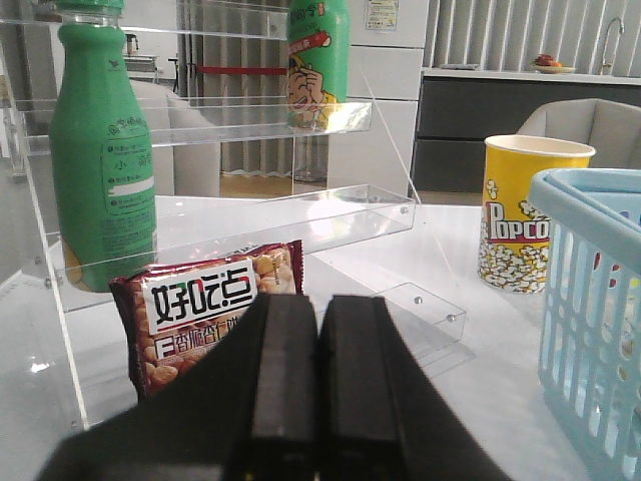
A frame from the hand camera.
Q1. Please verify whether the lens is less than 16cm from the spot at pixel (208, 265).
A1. No

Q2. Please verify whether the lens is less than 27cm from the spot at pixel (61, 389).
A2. No

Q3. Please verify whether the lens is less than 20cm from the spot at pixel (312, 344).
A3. Yes

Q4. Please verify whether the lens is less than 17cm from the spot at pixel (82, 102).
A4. No

